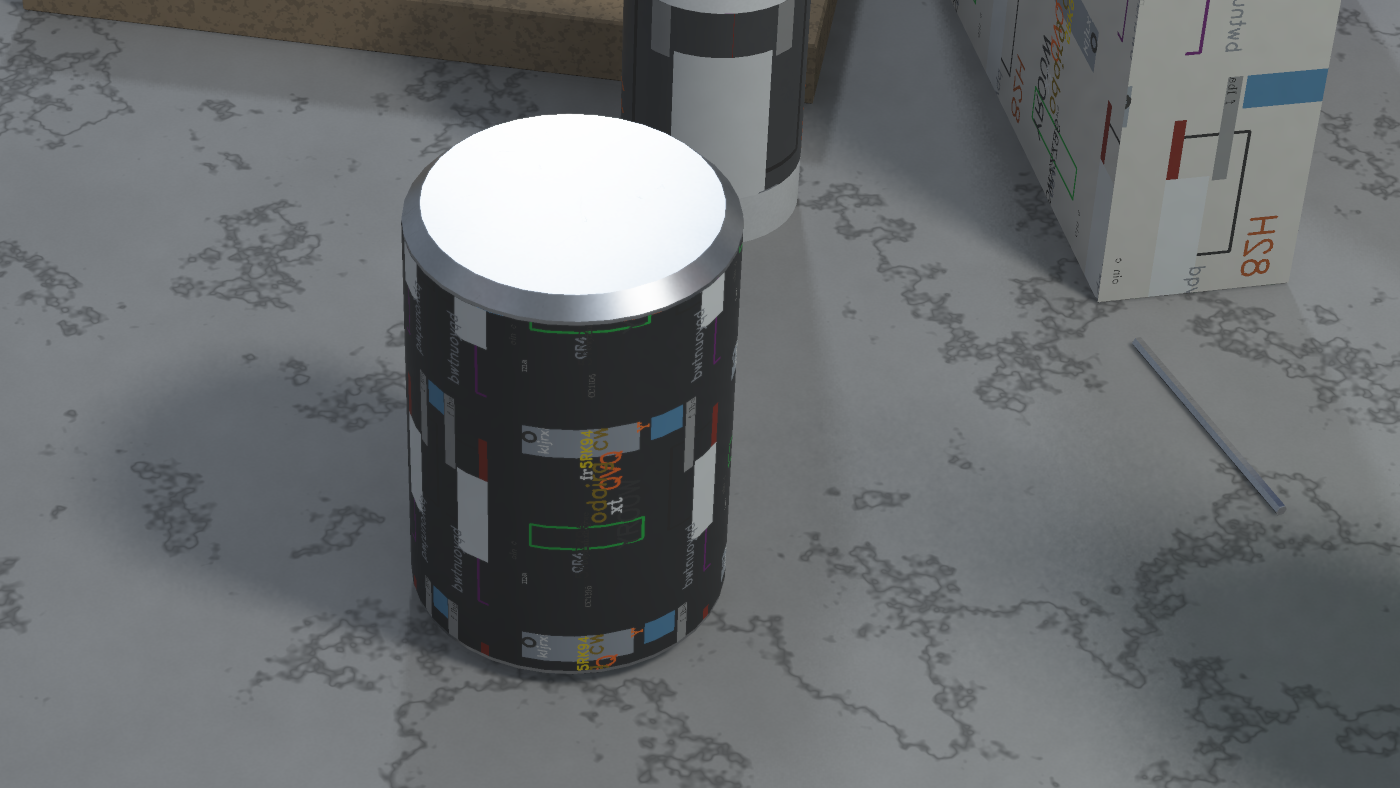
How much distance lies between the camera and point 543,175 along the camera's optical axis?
0.71 meters

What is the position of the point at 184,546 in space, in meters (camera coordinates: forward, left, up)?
(0.782, 0.123, -0.036)

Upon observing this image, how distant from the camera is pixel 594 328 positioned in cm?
68.4

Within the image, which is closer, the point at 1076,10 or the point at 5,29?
the point at 1076,10

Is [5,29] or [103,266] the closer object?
[103,266]

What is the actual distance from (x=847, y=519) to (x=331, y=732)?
141 mm

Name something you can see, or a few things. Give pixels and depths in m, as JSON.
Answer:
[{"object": "can", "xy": [570, 389], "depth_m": 0.694}]

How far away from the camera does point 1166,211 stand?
0.85 meters

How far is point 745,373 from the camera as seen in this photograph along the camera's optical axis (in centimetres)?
84.0

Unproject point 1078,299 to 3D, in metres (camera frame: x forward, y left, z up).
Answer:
(0.868, -0.100, 0.025)

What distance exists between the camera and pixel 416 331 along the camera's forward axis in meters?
0.71

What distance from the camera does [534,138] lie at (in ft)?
2.38

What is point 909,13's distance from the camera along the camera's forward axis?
97.3 cm

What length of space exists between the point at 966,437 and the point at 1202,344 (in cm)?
7.6

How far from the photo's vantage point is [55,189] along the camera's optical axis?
0.89 meters

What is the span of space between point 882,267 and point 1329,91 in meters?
0.16

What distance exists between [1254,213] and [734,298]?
0.20m

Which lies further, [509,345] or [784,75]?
[784,75]
